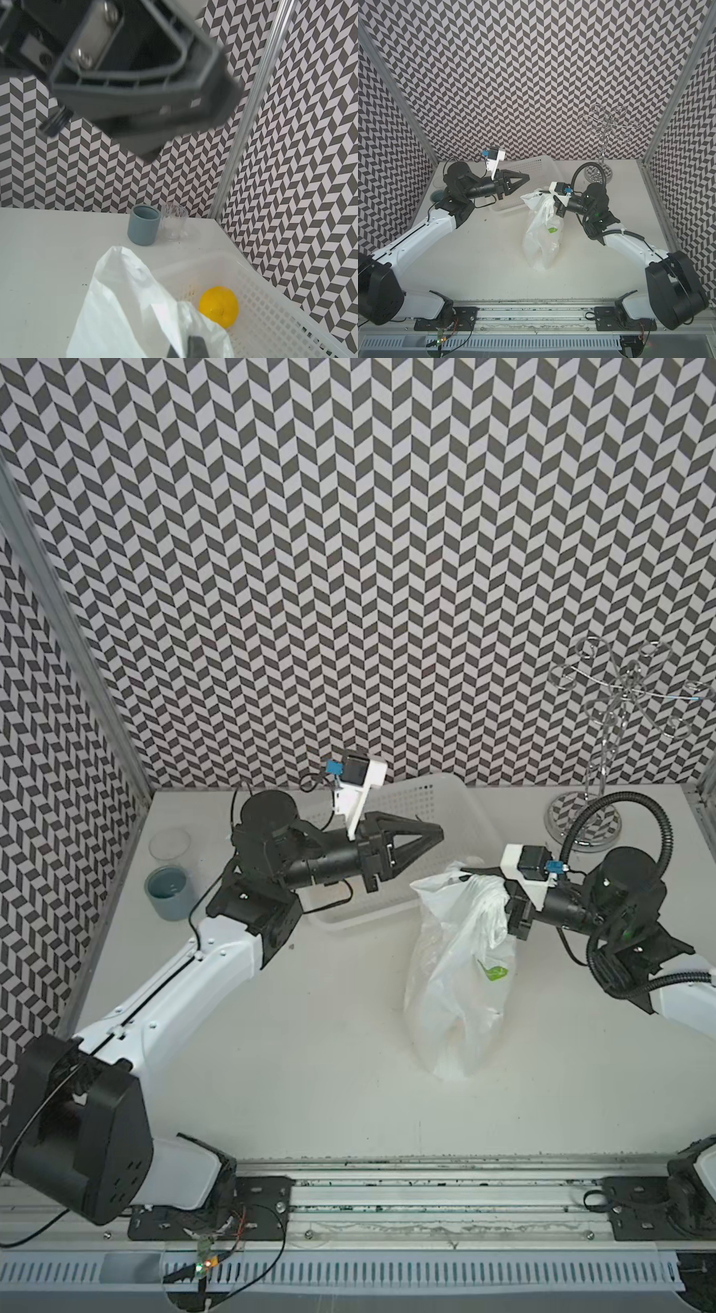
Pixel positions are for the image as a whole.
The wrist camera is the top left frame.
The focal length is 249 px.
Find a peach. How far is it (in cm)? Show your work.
Pixel: (218, 306)
Opposite edges: (203, 293), (237, 315)
Apparent span = √((237 - 203)² + (315 - 293)²) = 40 px
Physical span ≈ 7.2 cm
Distance = focal length · physical span / apparent span = 249 · 7.2 / 40 = 44.8 cm
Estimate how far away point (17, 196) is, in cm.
63.7
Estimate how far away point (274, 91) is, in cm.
65.5
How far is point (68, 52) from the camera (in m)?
0.112
